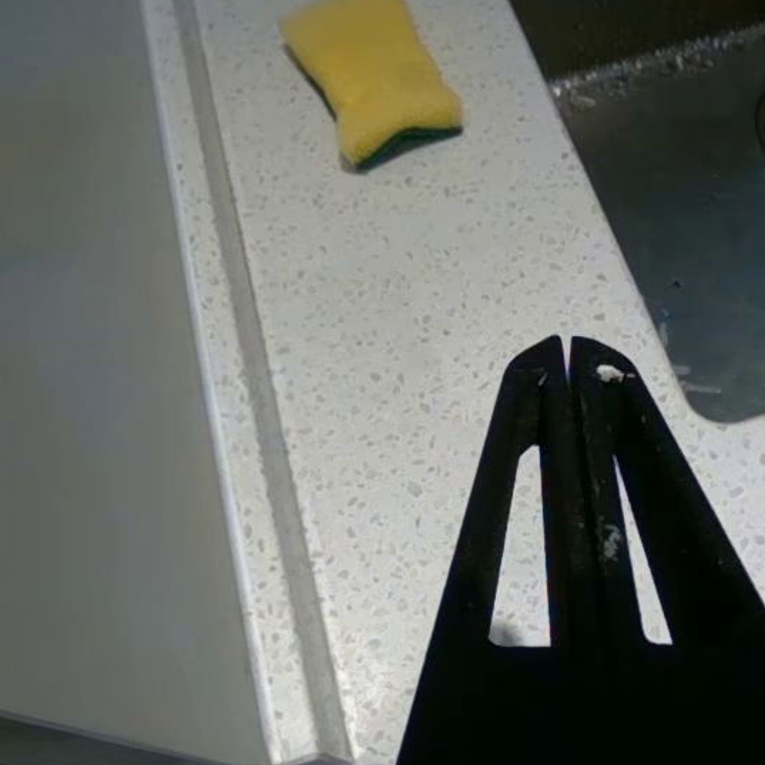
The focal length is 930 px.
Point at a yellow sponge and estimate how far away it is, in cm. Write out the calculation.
Location: (351, 34)
Edges: (325, 97), (422, 47)
Size in pixels = sqrt((422 - 325)**2 + (97 - 47)**2) = 109 px
True size ~ 4.8 cm
Distance = focal length * true size / size in pixels = 930 * 4.8 / 109 = 41.0 cm
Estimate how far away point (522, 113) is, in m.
0.41
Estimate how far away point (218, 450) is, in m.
0.30
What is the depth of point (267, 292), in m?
0.38
